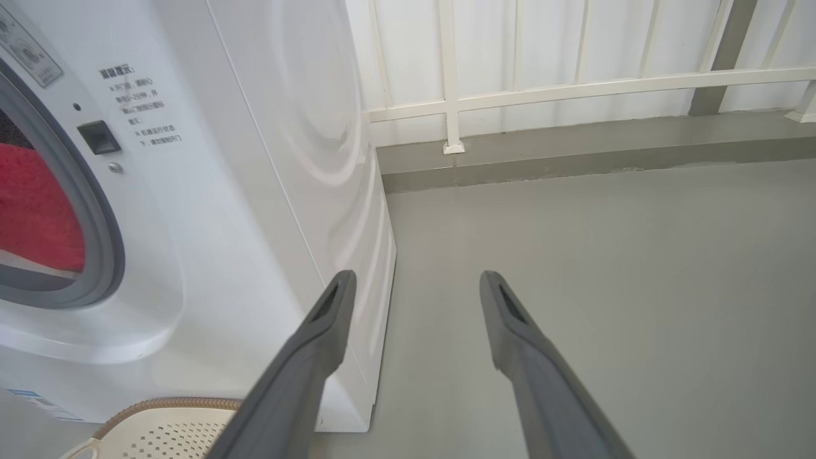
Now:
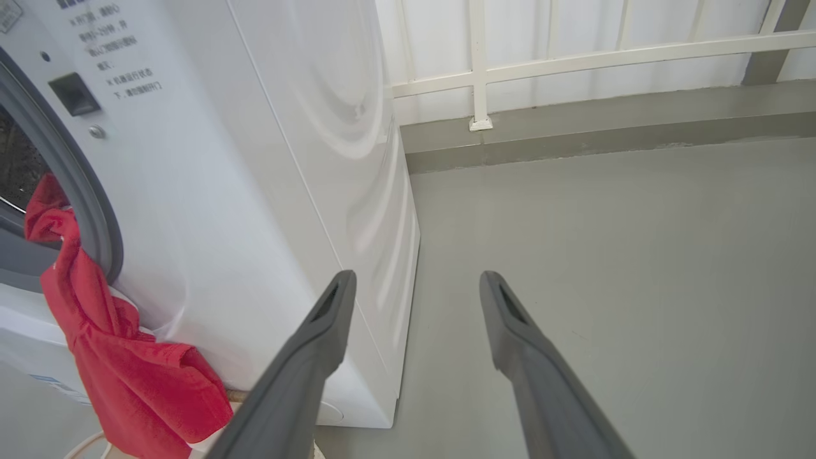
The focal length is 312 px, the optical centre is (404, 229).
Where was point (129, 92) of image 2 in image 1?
[153, 141]
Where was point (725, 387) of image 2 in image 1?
[663, 386]
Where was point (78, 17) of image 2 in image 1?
[116, 85]
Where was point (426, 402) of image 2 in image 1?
[400, 407]
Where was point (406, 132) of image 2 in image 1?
[382, 154]
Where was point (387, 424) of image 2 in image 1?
[364, 429]
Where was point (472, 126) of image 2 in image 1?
[445, 150]
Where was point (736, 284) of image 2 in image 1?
[676, 295]
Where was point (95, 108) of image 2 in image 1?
[117, 149]
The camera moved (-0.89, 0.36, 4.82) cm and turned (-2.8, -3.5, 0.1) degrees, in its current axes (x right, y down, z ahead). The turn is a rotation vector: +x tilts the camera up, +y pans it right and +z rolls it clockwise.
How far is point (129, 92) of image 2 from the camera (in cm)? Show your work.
Same point in image 1: (153, 141)
Lens distortion: too large to triangulate
Depth ≈ 15.1 cm
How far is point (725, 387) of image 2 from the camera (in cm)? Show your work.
Same point in image 1: (663, 386)
Lens distortion: too large to triangulate
Depth ≈ 38.0 cm
